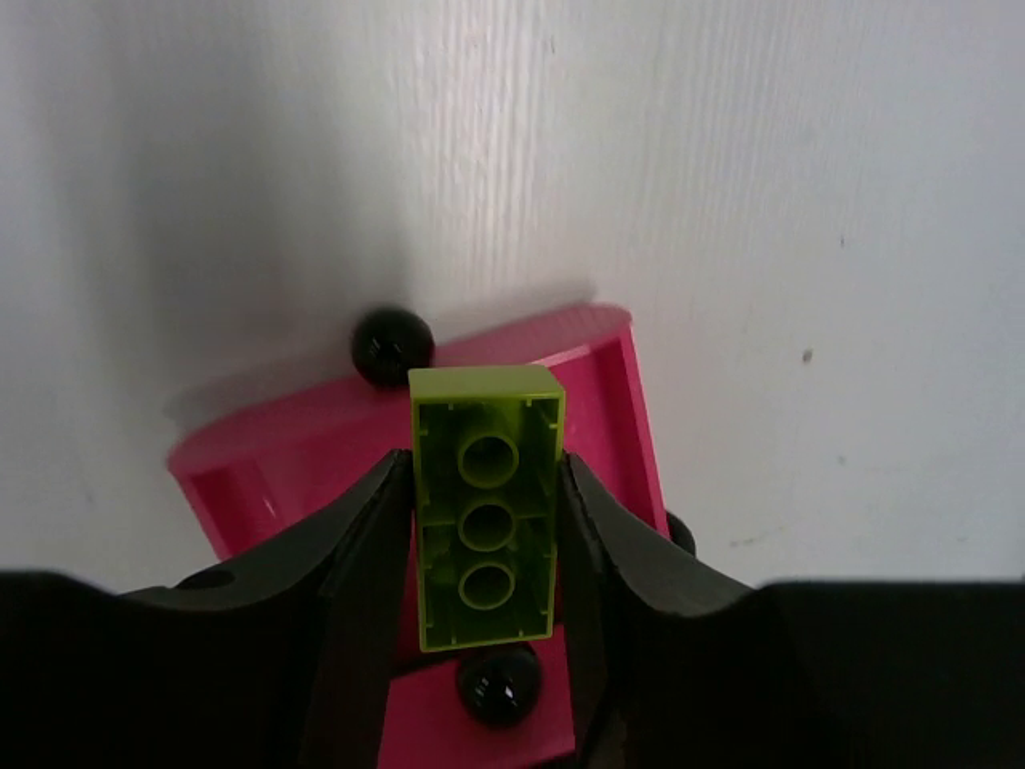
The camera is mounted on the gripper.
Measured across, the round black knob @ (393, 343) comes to 2.9 centimeters.
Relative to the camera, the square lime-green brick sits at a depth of 13.2 centimeters.
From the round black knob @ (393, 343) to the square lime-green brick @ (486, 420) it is 9.9 centimeters.
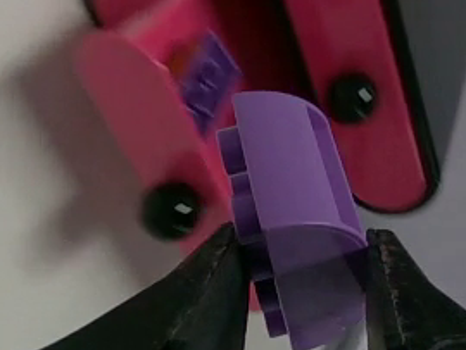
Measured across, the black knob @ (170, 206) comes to 2.7 centimeters.
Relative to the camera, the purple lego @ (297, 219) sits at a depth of 13.3 centimeters.
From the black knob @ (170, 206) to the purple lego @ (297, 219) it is 20.3 centimeters.
